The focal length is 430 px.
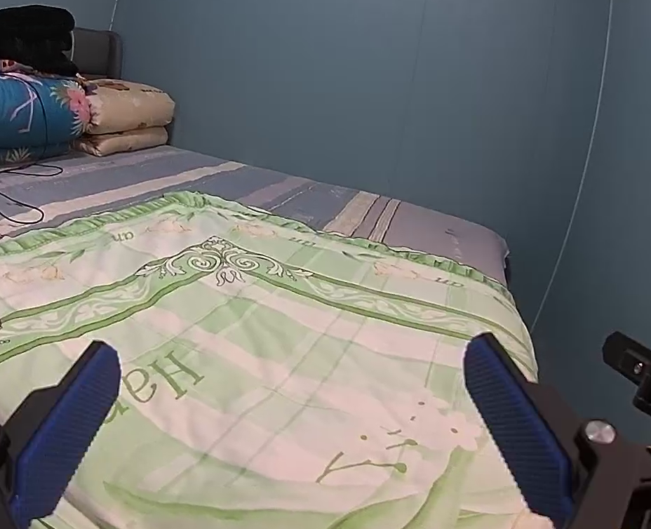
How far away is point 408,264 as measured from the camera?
992 millimetres

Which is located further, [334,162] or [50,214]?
[334,162]

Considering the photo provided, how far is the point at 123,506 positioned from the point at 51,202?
1.021 m

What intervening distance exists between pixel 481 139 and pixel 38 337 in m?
1.785

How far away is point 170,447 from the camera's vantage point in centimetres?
38.6

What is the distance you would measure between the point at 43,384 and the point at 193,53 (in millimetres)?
2129

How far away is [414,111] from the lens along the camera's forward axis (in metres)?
1.810

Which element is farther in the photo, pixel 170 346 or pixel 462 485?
pixel 170 346

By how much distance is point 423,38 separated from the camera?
1.700 metres

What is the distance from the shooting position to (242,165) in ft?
6.639

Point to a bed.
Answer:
(362,229)

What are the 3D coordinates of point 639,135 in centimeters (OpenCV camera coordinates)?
(103.7, -38.2, 109.1)

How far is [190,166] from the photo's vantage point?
179.9 centimetres

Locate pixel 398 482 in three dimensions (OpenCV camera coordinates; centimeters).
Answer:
(7.8, 22.4, 40.0)

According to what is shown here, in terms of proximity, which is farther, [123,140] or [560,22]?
[123,140]

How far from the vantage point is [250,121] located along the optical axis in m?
2.063

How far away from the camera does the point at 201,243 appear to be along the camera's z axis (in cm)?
91.8

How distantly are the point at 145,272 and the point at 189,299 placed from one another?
0.117 m
